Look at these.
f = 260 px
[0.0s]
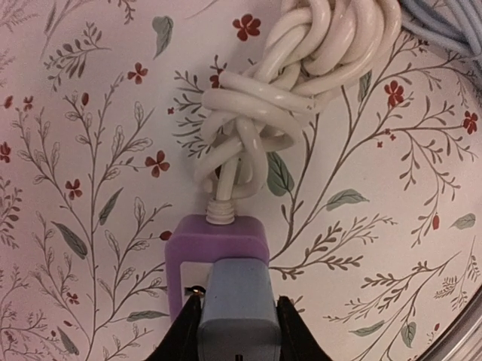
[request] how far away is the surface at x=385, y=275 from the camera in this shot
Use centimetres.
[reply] 14 centimeters
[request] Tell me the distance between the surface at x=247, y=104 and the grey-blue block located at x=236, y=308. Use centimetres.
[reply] 7 centimeters
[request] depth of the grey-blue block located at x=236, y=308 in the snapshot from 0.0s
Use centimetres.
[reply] 7 centimeters
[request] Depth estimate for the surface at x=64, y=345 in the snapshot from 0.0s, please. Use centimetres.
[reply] 16 centimeters
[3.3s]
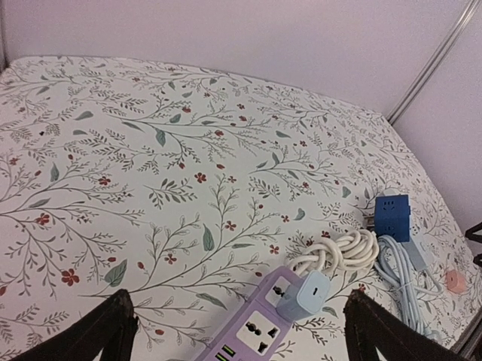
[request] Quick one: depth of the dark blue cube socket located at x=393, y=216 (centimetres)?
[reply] 34 centimeters
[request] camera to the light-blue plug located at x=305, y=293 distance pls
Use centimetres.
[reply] 21 centimeters
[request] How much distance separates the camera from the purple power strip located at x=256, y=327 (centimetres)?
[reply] 21 centimeters
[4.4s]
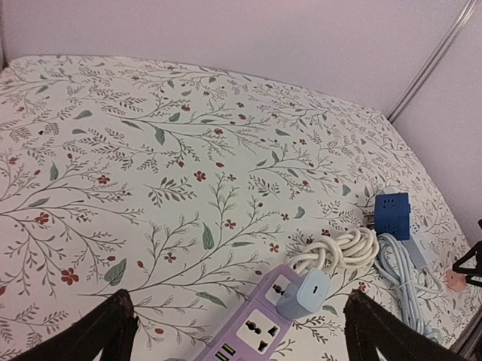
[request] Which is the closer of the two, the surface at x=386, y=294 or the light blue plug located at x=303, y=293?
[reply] the light blue plug located at x=303, y=293
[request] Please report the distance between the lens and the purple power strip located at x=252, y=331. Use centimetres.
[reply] 21 centimeters
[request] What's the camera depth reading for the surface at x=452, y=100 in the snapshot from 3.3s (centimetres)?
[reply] 61 centimeters
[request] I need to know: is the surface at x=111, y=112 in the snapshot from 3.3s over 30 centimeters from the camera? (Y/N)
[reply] Y
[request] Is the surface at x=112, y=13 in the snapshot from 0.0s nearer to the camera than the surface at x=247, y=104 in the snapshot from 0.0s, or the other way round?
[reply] the surface at x=247, y=104 in the snapshot from 0.0s
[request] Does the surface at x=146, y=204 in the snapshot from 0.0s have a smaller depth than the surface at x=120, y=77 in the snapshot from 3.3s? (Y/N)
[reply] Y
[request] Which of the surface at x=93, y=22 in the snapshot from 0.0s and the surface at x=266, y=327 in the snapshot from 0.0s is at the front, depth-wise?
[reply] the surface at x=266, y=327 in the snapshot from 0.0s
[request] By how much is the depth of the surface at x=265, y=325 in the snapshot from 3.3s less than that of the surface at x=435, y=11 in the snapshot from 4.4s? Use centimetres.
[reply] 29 centimeters
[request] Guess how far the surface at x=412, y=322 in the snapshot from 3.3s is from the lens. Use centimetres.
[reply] 27 centimeters
